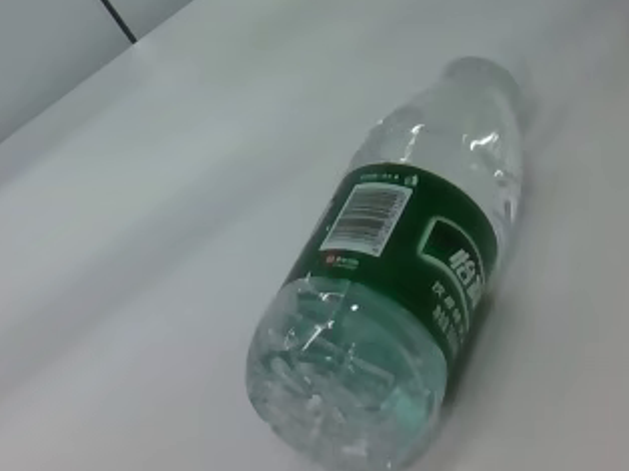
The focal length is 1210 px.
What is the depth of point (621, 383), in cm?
34.9
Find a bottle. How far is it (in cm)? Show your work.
Pixel: (363, 335)
Edges: (317, 226), (485, 296)
Size in pixels = sqrt((485 - 317)^2 + (296 - 226)^2) = 182 px
Real size: about 5.7 cm
Distance = focal length * real size / size in pixels = 1210 * 5.7 / 182 = 37.9 cm
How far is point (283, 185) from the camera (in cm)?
55.9
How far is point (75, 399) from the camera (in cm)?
50.6
